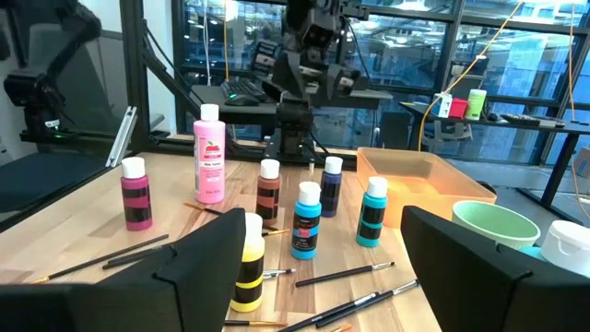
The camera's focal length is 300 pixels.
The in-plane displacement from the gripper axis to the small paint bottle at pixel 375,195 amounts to 0.09m to the right and 0.13m down.
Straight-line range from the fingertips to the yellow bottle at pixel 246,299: 0.23m.
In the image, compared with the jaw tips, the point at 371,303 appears lower.
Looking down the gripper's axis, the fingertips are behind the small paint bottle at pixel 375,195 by 0.28m.
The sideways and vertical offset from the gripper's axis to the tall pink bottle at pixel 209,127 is 0.15m to the left and 0.05m down.
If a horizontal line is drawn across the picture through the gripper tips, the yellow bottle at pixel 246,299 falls below it.
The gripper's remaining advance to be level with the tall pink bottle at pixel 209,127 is 0.36m.
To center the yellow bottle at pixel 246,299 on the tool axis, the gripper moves 0.06m to the left and 0.17m down.
